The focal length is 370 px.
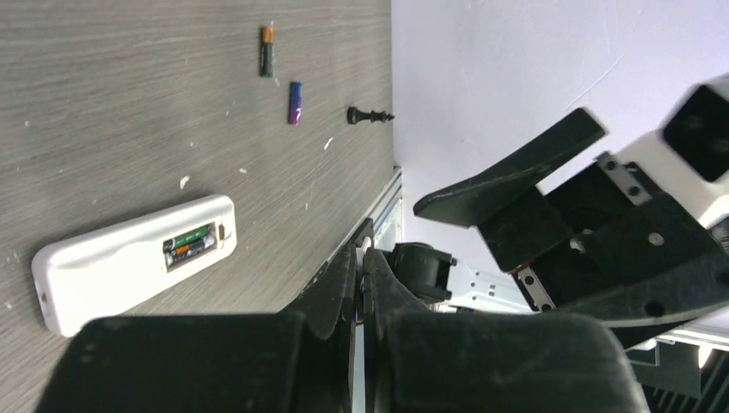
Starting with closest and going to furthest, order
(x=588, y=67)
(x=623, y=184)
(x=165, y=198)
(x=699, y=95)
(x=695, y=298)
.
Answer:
1. (x=695, y=298)
2. (x=699, y=95)
3. (x=623, y=184)
4. (x=165, y=198)
5. (x=588, y=67)

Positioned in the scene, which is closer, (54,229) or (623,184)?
(54,229)

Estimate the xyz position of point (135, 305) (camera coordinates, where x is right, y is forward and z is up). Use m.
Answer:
(-0.136, 0.218, -0.058)

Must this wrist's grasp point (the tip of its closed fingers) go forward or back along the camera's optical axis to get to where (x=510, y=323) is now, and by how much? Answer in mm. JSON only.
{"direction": "back", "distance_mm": 115}

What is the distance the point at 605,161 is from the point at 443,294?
303 mm

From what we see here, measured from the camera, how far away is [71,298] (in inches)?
7.20

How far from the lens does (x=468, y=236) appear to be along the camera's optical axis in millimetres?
825

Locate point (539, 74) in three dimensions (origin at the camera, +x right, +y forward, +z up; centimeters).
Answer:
(30.0, 63.3, 22.8)

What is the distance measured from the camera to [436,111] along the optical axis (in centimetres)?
71.3

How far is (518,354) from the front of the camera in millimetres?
32

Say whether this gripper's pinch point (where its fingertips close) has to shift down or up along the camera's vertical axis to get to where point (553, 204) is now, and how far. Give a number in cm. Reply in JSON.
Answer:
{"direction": "up", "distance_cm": 2.0}

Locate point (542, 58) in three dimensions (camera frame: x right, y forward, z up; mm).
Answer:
(301, 621, 250)

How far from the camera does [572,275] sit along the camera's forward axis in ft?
0.729

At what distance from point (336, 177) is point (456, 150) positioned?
329mm

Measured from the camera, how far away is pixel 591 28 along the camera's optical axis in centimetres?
58.2

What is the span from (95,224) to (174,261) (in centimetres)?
4.9

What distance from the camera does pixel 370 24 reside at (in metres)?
0.558

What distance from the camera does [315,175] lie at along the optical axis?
44.9 cm

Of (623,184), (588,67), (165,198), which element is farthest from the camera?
(588,67)

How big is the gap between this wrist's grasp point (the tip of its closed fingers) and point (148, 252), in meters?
0.142

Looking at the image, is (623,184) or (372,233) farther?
(372,233)

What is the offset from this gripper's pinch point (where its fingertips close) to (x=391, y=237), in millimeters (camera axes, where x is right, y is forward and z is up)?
(61, 651, -45)

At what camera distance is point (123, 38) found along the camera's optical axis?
8.24 inches

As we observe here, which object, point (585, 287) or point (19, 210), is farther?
point (585, 287)

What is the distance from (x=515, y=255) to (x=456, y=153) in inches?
20.66

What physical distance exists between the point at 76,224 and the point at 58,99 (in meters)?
0.064

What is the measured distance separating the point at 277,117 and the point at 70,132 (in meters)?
0.190
